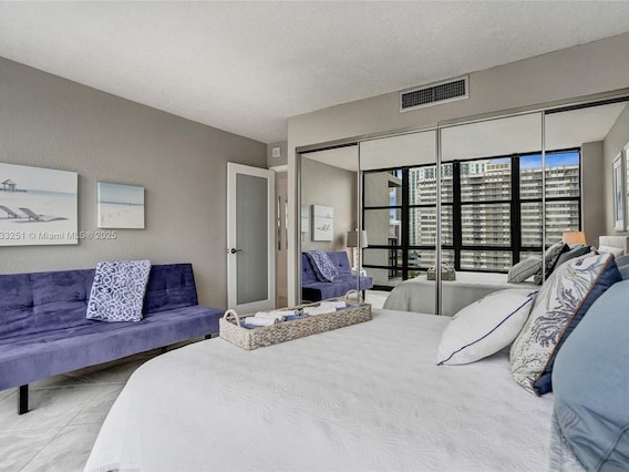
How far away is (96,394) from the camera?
2.64 meters

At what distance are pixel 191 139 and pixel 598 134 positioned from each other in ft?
13.2

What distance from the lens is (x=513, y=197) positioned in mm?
2911

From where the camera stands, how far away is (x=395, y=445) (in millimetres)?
840

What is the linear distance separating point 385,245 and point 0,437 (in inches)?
122

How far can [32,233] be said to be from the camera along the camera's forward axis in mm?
3041

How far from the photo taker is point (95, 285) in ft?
10.5

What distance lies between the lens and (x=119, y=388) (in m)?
2.75

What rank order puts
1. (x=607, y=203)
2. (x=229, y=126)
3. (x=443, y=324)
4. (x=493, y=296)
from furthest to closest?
1. (x=229, y=126)
2. (x=607, y=203)
3. (x=443, y=324)
4. (x=493, y=296)

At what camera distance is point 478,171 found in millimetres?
3063

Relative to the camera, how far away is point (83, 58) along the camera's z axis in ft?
9.50

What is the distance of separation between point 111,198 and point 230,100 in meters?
1.52

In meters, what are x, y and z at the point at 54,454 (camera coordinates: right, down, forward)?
(-1.34, 1.13, 1.92)

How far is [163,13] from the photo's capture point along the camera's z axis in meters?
2.29

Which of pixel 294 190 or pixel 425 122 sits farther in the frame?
pixel 294 190

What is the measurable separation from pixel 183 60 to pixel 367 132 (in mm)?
1787

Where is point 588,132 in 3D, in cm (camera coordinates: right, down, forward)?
(203, -77, 259)

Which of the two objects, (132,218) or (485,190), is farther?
(132,218)

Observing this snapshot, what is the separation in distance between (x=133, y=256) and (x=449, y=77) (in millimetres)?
3496

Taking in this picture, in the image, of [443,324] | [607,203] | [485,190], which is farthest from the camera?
[485,190]

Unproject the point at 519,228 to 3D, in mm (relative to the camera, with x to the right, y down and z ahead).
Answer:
(1686, -59, 2884)

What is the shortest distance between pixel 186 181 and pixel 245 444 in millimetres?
3808

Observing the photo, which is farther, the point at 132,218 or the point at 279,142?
the point at 279,142
